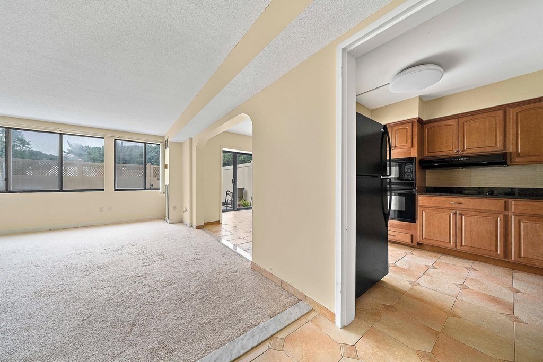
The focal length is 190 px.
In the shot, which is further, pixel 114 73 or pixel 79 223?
pixel 79 223

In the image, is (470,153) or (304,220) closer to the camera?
(304,220)

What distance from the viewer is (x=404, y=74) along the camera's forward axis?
7.61 ft

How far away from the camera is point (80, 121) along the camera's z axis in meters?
4.26

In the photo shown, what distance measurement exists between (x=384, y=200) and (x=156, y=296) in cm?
251

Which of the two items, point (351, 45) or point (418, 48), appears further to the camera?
point (418, 48)

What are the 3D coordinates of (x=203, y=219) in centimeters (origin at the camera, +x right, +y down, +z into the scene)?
(-167, 96, 478)

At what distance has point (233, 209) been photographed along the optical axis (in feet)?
23.6

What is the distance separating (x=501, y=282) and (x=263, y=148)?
295 cm

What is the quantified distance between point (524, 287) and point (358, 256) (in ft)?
6.15

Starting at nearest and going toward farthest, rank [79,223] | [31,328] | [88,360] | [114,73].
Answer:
[88,360] < [31,328] < [114,73] < [79,223]

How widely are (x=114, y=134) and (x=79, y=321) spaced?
4.89 metres

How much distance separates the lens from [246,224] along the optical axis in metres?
4.99

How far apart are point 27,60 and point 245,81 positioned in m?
2.42

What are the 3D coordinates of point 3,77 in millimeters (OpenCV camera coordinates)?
(-3413, -1319, 2469)

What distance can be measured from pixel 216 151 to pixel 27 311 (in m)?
3.97

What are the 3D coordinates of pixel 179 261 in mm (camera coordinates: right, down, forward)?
(-1268, 1111, 2668)

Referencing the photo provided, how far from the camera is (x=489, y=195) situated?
2.54 meters

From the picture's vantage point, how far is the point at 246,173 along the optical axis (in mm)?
7797

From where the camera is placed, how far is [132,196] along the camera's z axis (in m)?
5.23

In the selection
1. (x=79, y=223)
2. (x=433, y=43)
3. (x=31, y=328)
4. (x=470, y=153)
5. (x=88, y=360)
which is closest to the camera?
(x=88, y=360)

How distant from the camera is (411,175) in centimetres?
317

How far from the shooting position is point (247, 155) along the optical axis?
7.86 meters
